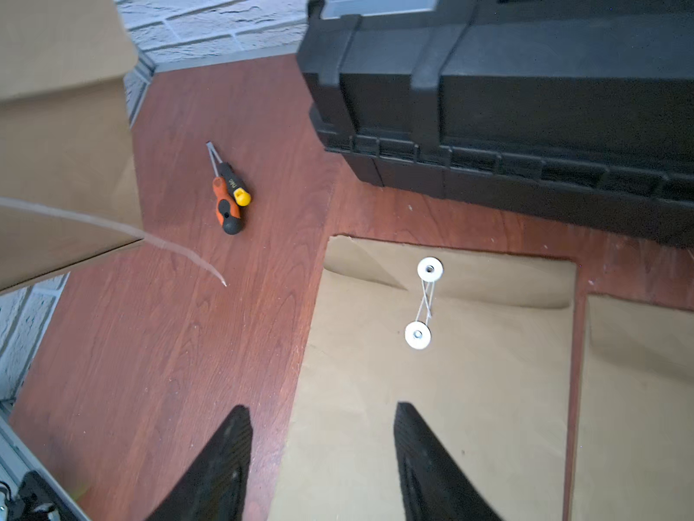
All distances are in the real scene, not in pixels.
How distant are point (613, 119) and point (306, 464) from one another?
35.1 cm

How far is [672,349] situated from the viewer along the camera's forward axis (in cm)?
24.1

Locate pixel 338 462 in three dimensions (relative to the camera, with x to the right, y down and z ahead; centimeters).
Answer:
(-1.0, 18.6, 29.3)

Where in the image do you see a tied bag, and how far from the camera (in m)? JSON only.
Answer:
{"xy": [441, 384], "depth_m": 0.280}

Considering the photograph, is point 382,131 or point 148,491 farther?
point 148,491

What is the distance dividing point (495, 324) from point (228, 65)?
1.902 feet

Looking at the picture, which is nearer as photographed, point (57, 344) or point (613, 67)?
point (613, 67)

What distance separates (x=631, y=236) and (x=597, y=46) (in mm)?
185

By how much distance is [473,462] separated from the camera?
0.259 m

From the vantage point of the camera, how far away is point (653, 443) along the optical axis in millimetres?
231

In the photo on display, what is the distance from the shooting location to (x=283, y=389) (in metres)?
0.331

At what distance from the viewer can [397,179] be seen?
1.007 ft

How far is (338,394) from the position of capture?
30.8 centimetres

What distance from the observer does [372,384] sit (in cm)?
30.0

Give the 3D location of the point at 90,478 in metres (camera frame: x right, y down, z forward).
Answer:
(-0.362, 0.286, 0.388)

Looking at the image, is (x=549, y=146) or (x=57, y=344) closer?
(x=549, y=146)

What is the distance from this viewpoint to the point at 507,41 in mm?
161

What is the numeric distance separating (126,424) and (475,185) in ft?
1.717
